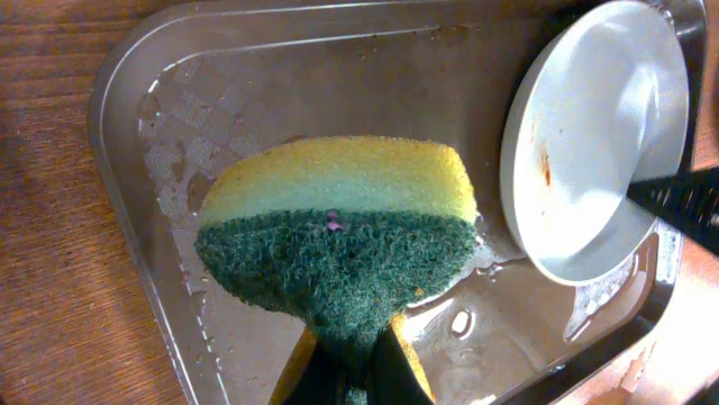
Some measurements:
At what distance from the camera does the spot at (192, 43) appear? 14.2 cm from the camera.
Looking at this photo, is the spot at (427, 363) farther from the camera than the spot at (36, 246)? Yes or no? Yes.
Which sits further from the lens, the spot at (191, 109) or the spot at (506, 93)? It would be the spot at (506, 93).
